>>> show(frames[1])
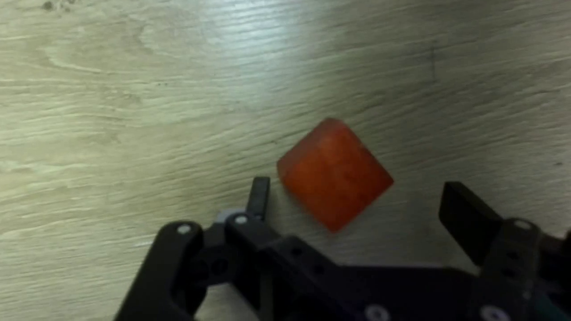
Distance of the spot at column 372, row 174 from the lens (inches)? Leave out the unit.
6.0
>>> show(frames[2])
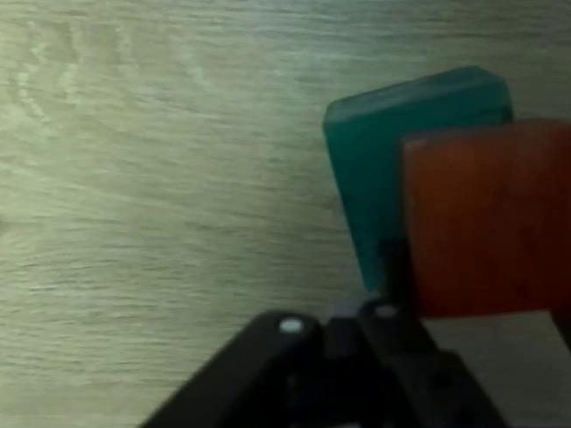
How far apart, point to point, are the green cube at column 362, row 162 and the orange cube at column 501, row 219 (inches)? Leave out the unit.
1.9
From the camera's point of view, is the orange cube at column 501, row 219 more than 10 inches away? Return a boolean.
false
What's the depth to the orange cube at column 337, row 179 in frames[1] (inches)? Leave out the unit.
6.0
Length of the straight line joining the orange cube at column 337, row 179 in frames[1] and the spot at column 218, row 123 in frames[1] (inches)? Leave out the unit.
2.8
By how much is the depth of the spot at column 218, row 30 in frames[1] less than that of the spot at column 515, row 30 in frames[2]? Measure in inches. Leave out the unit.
1.2
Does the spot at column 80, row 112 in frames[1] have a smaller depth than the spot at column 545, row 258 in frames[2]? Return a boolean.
false
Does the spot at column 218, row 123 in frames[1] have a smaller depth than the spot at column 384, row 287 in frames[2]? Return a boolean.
false
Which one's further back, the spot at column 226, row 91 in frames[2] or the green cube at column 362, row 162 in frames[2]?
spot at column 226, row 91 in frames[2]
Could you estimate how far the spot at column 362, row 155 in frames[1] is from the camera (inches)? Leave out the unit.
6.0
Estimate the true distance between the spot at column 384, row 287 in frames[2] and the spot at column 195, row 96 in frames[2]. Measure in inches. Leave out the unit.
4.3
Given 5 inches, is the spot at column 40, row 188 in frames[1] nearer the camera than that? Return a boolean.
false
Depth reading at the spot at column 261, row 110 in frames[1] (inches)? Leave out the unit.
7.0
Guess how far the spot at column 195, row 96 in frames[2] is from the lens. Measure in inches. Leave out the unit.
8.7
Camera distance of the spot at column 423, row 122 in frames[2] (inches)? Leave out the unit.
6.4
